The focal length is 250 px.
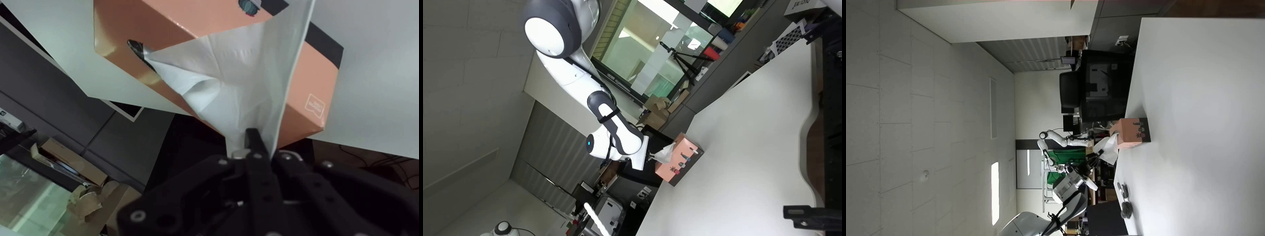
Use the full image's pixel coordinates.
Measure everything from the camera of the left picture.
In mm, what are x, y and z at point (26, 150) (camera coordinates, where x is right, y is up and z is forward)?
(-869, -155, 1210)

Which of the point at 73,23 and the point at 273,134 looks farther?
the point at 73,23

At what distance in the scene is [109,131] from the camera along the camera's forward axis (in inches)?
52.80

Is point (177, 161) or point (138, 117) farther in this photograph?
point (138, 117)

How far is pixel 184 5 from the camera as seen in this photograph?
213 millimetres

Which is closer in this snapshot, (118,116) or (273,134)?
(273,134)

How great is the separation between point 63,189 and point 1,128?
1.426ft

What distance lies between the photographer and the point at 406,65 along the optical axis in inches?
10.75

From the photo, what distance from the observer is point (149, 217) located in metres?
0.09

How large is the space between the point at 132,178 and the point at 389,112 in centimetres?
127.5

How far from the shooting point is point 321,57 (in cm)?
25.5

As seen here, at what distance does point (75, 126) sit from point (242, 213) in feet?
4.42

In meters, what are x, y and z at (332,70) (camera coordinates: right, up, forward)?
(0.124, 0.048, 0.254)

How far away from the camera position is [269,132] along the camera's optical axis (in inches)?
5.89

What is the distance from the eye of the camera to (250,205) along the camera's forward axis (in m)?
0.09

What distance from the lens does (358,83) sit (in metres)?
0.32

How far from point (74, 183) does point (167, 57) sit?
1361 millimetres

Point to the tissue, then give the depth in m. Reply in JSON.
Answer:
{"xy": [240, 69], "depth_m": 0.185}
